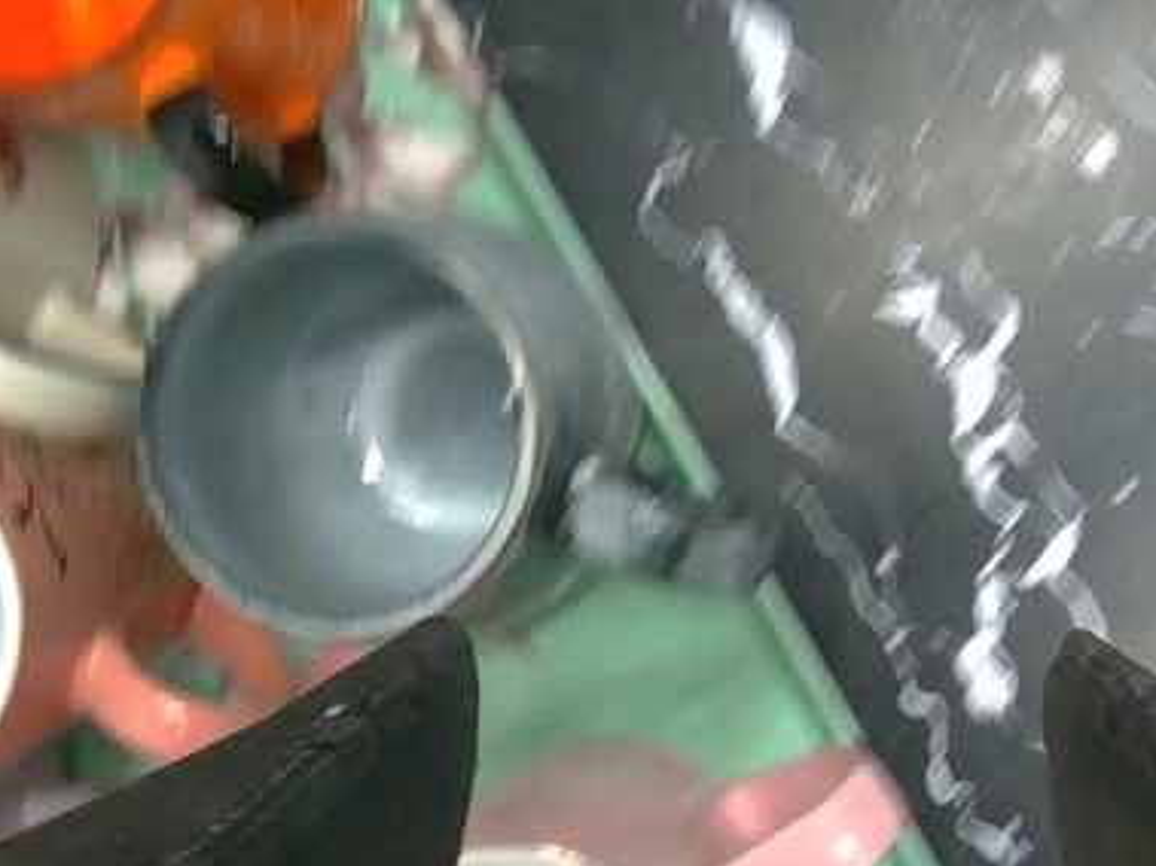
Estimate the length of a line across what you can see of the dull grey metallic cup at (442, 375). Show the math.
Actual size: about 7.6 cm
Endpoints: (424, 217), (470, 620)
Apparent size = sqrt((470 - 424)^2 + (620 - 217)^2) = 406 px
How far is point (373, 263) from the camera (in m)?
0.247
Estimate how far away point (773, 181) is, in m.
0.326
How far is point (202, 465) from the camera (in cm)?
25.4
